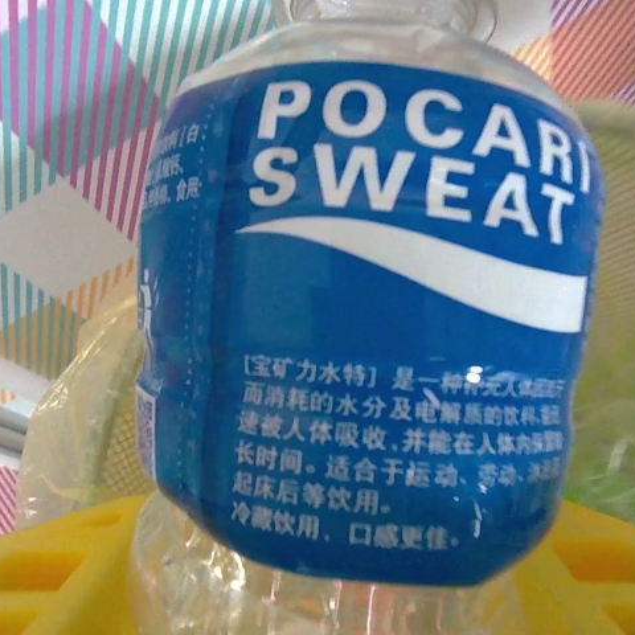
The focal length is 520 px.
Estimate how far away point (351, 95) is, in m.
0.060
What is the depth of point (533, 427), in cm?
6.4
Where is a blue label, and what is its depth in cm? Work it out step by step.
Pixel: (371, 234)
Endpoints: (327, 576), (390, 67)
Size in the image = sqrt((390 - 327)^2 + (576 - 67)^2) = 513 px
True size: about 5.9 cm
Distance from the camera = focal length * true size / size in the image = 520 * 5.9 / 513 = 6.0 cm
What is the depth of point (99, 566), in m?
0.064
